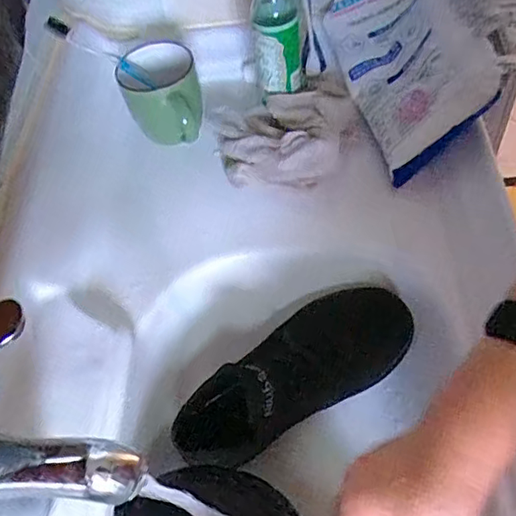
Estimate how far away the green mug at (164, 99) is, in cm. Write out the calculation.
Edges: (161, 41), (161, 145)
Physical span ≈ 11.8 cm
Apparent span = 145 - 41 = 104 px
Focal length ≈ 530 px
Distance from the camera = focal length × physical span / apparent span = 530 × 11.8 / 104 = 60.1 cm
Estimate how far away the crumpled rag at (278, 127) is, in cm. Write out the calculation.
Edges: (223, 166), (359, 114)
Physical span ≈ 15.9 cm
Apparent span = √((359 - 223)² + (166 - 114)²) = 146 px
Distance from the camera = focal length × physical span / apparent span = 530 × 15.9 / 146 = 57.7 cm
